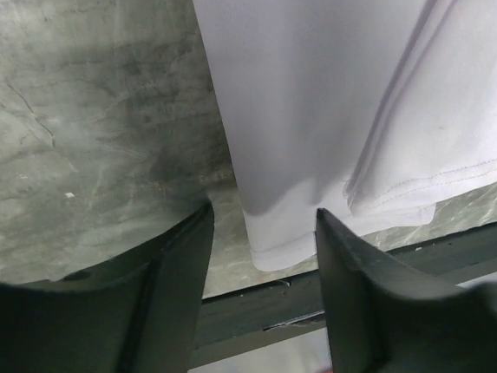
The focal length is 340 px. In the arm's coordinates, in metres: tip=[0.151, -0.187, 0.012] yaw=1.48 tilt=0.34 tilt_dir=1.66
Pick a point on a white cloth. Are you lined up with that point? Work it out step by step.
White cloth: pixel (384, 91)
Spot straight below the gripper: (258, 201)
Gap right in the picture ≈ 0.051 m
Gap up in the picture ≈ 0.050 m
Picture right, in the arm's axes = (cos(yaw), sin(yaw)) = (cos(1.48), sin(1.48)) = (0.091, 0.996)
Picture up, in the arm's axes = (-sin(yaw), cos(yaw)) = (-0.996, 0.091)
Move = gap right * picture right + gap up * picture up = 0.051 * (0.091, 0.996) + 0.050 * (-0.996, 0.091) = (-0.045, 0.055) m
New position = tip + move = (0.151, -0.187) + (-0.045, 0.055) = (0.106, -0.132) m
Distance to move = sqrt((-0.045)^2 + 0.055^2) = 0.071 m
Lined up (within 0.02 m)? 0.071 >= 0.02, so no
